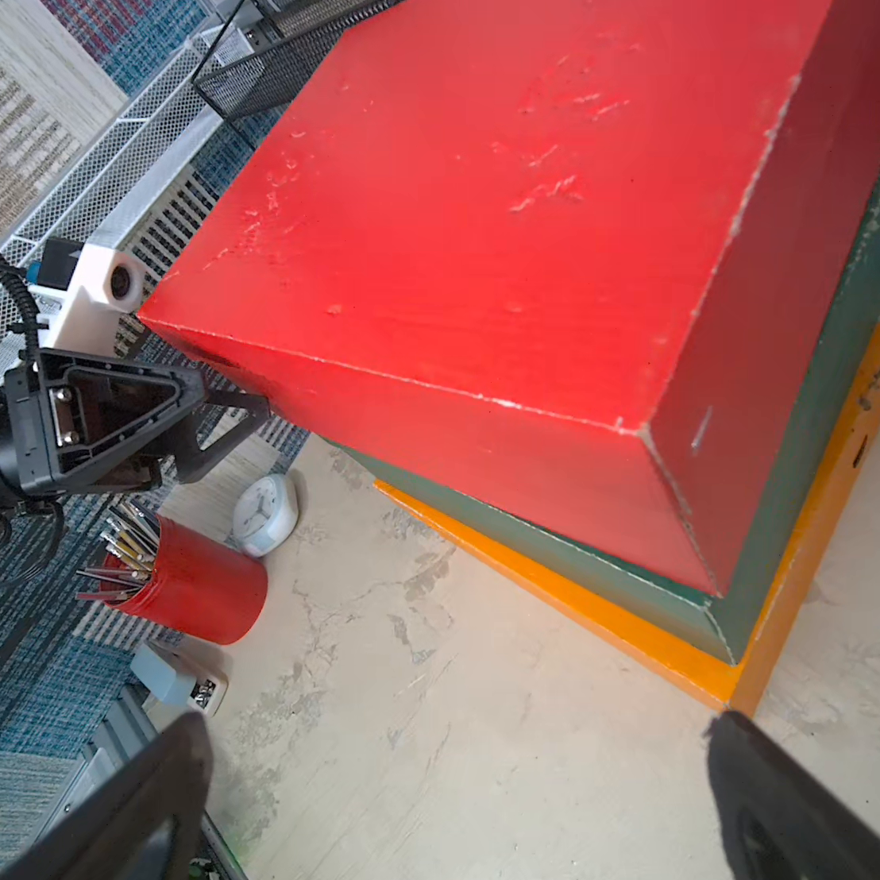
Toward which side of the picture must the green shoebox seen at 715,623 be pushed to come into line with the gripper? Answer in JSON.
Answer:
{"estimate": "left"}
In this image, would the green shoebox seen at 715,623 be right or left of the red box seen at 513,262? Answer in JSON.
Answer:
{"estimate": "right"}
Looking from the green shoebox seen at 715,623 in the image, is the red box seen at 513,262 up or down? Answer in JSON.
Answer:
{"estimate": "up"}
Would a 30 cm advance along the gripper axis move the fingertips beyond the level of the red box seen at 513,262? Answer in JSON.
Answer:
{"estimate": true}
